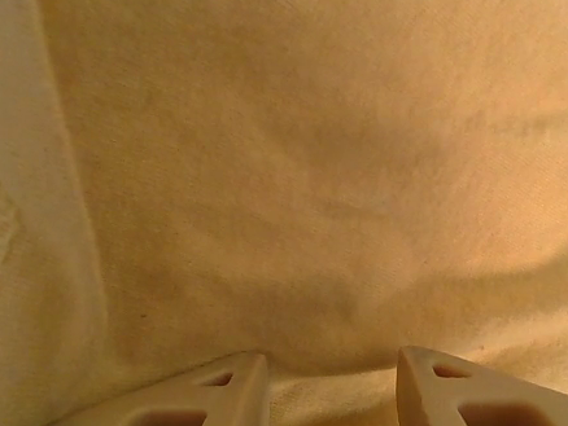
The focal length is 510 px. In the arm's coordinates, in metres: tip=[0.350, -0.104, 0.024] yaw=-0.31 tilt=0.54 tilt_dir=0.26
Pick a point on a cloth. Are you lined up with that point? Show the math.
Cloth: at (322, 124)
Where the gripper would land: (327, 369)
Offset right in the picture ≈ -0.001 m
Offset up in the picture ≈ 0.046 m
Picture right, in the arm's axes = (cos(yaw), sin(yaw)) = (cos(-0.31), sin(-0.31)) = (0.952, -0.305)
Picture up, in the arm's axes = (-sin(yaw), cos(yaw)) = (0.305, 0.952)
Move = offset right * picture right + offset up * picture up = -0.001 * (0.952, -0.305) + 0.046 * (0.305, 0.952) = (0.013, 0.044) m
Target = tip + move = (0.350, -0.104) + (0.013, 0.044) = (0.363, -0.060) m
Length of the move = sqrt(0.013^2 + 0.044^2) = 0.046 m
Lined up (within 0.02 m)? 0.046 >= 0.02, so no
